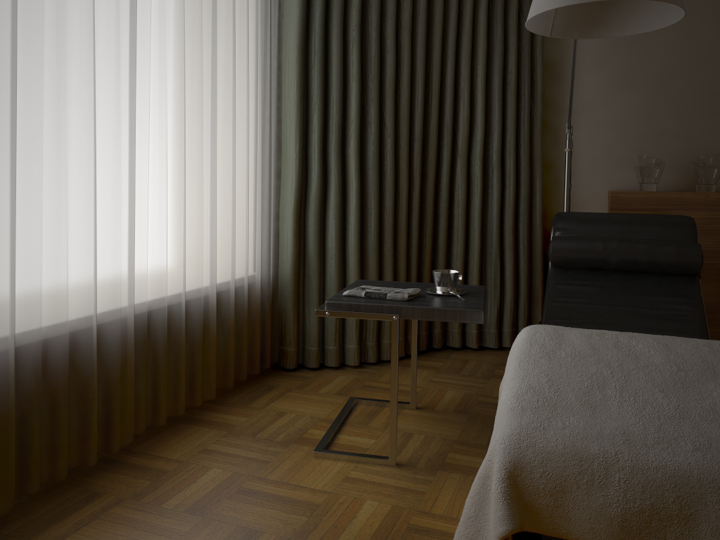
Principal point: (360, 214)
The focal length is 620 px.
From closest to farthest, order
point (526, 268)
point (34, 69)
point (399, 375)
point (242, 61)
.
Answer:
point (34, 69)
point (242, 61)
point (399, 375)
point (526, 268)

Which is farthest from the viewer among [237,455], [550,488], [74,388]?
[237,455]

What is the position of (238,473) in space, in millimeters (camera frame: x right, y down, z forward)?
(-380, 808, 1933)

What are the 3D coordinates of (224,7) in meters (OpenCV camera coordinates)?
(-0.55, -0.84, 2.53)

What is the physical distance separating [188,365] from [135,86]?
107 centimetres

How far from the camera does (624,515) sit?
4.03 feet

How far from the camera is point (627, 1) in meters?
2.01

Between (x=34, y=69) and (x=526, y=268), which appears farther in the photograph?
(x=526, y=268)

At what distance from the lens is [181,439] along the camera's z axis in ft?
7.17

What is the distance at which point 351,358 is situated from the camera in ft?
9.95

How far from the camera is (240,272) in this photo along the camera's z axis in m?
2.69

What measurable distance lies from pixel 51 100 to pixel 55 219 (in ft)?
1.10

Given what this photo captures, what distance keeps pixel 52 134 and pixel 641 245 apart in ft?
7.00

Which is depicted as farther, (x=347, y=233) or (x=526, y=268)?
(x=526, y=268)

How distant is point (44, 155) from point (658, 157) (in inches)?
123

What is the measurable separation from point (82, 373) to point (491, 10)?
2.69 meters

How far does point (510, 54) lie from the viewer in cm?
341

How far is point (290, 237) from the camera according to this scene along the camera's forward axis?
2944 millimetres

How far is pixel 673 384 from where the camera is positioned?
4.71ft

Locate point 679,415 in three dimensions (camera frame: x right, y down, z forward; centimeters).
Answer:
(69, 44, 134)

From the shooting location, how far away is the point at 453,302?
6.77 feet

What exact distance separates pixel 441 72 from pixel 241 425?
6.67ft

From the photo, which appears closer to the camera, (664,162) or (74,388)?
(74,388)
